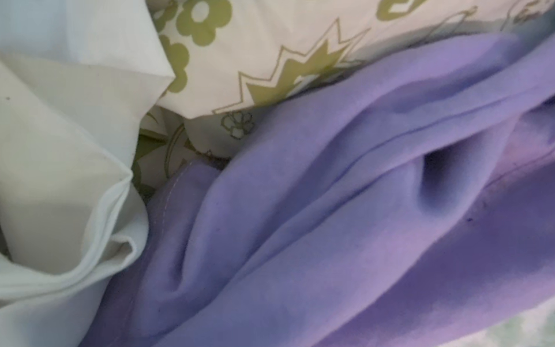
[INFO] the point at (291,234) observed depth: 0.114 meters.
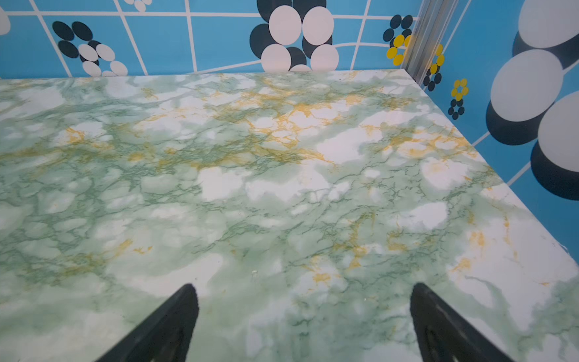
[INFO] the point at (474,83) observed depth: 0.310 meters.
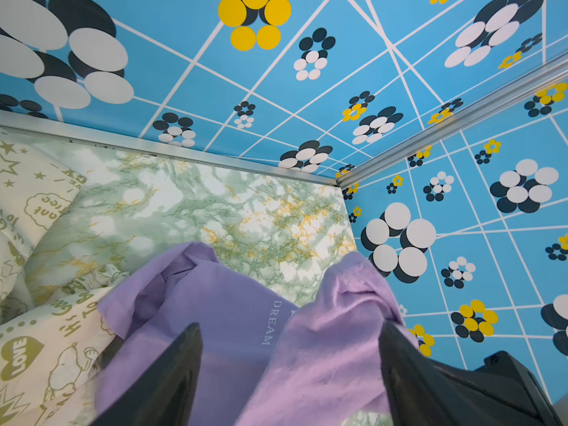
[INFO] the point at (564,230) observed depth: 0.475 meters.
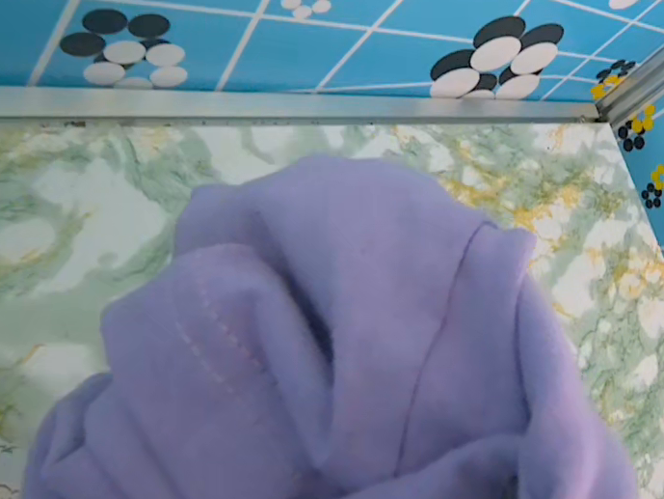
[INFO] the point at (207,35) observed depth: 0.513 meters.
